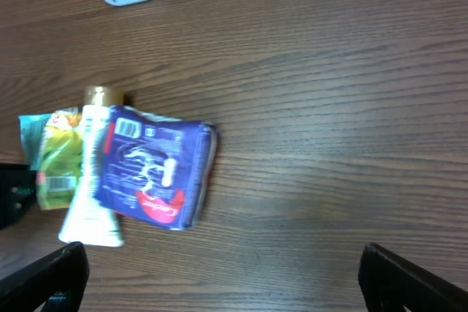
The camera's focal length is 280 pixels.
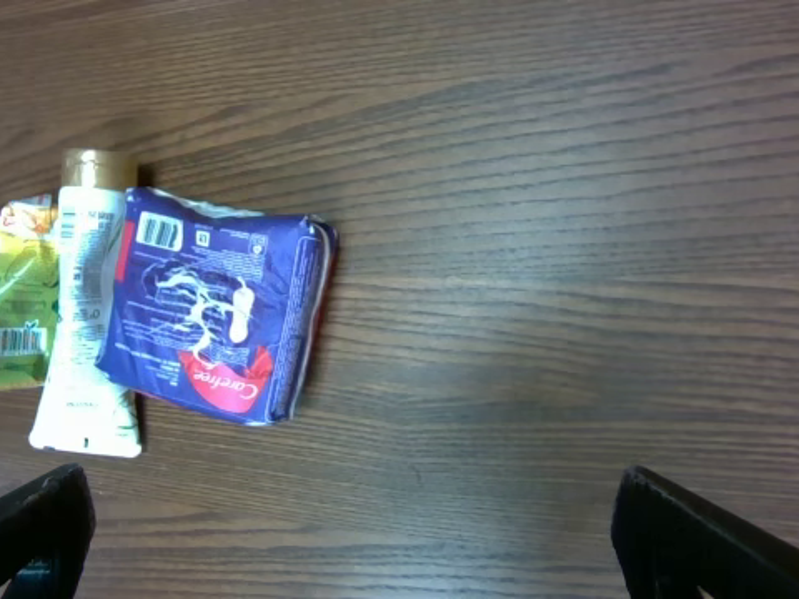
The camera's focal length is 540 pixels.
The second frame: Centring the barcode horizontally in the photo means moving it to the right.
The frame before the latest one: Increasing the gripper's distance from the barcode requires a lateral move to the right.
